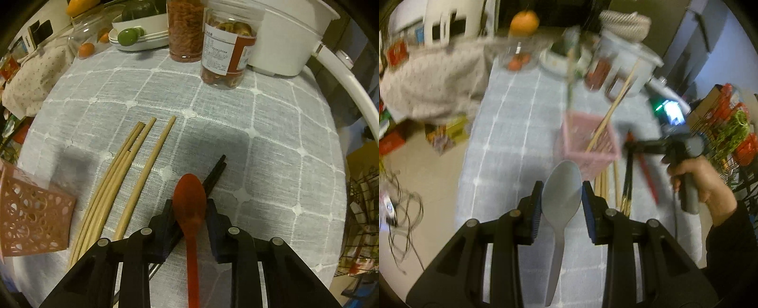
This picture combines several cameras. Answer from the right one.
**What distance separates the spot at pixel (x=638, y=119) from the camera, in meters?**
Seen from the camera, the spot at pixel (x=638, y=119) lies at a depth of 0.402 m.

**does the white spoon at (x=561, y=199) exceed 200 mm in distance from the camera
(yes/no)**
no

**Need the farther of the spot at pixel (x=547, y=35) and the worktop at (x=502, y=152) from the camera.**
When the spot at pixel (x=547, y=35) and the worktop at (x=502, y=152) are compared by camera distance, the farther is the spot at pixel (x=547, y=35).

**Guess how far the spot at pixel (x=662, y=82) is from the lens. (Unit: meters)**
Relative to the camera, the spot at pixel (x=662, y=82) sits at a depth of 0.385 m.

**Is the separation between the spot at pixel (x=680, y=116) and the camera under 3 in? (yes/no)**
no

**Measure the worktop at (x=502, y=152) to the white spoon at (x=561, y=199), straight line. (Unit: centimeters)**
The white spoon at (x=561, y=199) lies at a distance from the worktop at (x=502, y=152) of about 18.2 cm.

